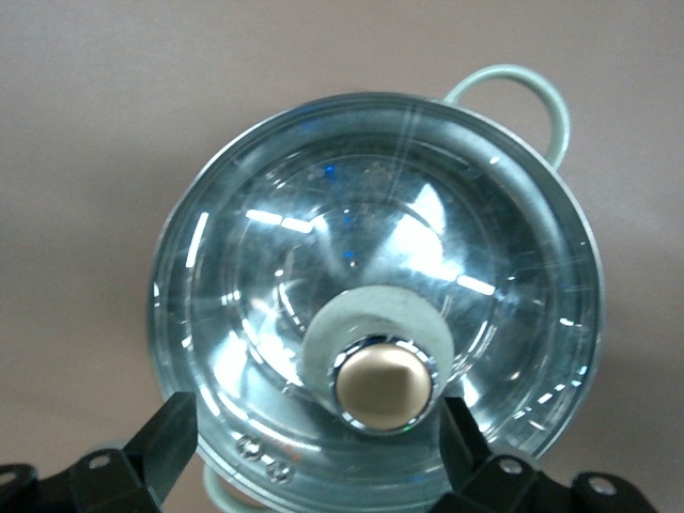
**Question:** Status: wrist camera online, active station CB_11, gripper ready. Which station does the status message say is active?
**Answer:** The active station is CB_11.

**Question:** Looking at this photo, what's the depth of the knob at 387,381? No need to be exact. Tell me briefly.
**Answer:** Roughly 6 inches.

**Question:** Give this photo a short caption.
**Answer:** Gripper above a glass-lidded pot

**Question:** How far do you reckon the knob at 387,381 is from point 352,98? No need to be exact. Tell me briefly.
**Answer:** About 5 inches.

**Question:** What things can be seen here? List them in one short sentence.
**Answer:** There is a pale green-handled pot with a clear lid and a gold-topped knob, plus two black gripper fingers.

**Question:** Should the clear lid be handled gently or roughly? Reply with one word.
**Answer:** Gently

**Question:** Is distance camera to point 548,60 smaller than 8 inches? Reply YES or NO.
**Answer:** NO

